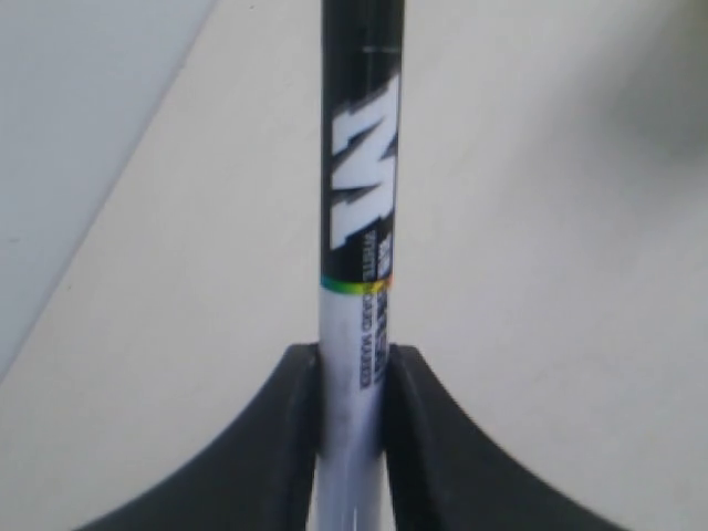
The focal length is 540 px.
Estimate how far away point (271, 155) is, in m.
0.313
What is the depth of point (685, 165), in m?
0.204
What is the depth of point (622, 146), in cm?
21.6
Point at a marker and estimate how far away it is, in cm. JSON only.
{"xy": [362, 30], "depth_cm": 8.2}
